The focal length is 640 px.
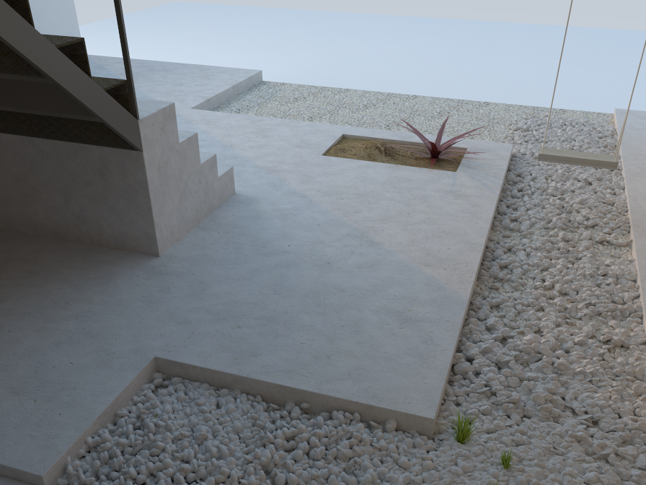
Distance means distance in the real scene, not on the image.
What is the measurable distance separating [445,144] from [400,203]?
984 mm

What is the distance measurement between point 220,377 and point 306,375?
362 millimetres

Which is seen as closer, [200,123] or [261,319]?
[261,319]

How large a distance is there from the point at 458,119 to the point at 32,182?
3.95 meters

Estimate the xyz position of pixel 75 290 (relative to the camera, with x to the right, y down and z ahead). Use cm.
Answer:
(-122, 24, 314)

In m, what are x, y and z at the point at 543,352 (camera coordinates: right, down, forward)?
(0.99, 0.49, 2.80)

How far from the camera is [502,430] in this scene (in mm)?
2371

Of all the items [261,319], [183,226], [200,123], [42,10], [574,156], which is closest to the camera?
[261,319]

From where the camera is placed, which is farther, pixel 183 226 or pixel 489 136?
pixel 489 136

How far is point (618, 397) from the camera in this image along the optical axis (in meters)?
2.54

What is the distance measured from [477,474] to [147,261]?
81.1 inches

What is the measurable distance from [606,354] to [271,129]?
3.45 metres

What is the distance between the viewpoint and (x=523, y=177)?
4809 millimetres

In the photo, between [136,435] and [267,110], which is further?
[267,110]

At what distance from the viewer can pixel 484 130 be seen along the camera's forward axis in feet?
19.1

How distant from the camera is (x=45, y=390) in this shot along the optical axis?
8.10ft

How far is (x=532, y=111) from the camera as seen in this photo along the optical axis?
6.39 m

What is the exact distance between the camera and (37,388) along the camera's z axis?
248 centimetres

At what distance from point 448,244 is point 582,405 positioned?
1.31 metres

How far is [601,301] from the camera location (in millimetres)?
3225

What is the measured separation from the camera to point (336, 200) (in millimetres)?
4147

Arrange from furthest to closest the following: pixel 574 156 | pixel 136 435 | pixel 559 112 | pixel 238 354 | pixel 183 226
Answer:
pixel 559 112
pixel 574 156
pixel 183 226
pixel 238 354
pixel 136 435

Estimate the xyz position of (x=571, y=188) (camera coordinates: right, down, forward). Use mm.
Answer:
(1765, -378, 4566)
